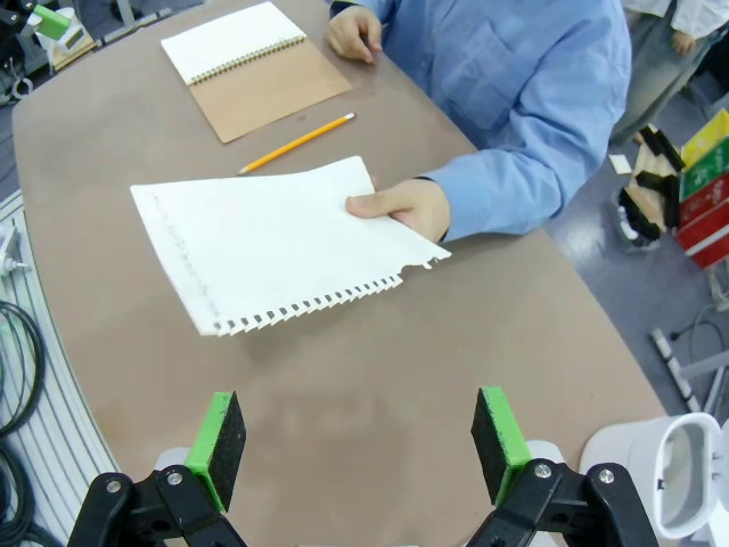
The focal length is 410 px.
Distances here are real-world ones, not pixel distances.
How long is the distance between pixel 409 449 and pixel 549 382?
0.616ft

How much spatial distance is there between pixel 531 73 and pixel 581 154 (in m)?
0.125

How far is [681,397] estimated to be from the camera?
144.8 cm

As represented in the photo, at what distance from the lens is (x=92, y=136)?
485 mm

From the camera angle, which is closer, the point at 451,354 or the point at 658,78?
the point at 451,354

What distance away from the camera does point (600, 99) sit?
432 millimetres

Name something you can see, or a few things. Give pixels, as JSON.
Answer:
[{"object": "paper", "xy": [268, 244]}]

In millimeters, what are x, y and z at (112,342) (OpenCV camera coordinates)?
(-283, 64, 401)

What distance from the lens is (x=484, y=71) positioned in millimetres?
497

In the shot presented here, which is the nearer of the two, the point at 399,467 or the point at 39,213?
the point at 399,467

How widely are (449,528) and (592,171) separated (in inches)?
18.89

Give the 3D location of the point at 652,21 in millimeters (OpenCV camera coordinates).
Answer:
(1177, -1082, 1140)

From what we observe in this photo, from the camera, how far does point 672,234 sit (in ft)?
5.749

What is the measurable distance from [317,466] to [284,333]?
14.4 centimetres

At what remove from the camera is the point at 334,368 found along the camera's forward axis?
427mm

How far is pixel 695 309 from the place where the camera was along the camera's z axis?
1617 millimetres

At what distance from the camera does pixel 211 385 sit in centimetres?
40.3

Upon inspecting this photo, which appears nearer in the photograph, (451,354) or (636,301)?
(451,354)
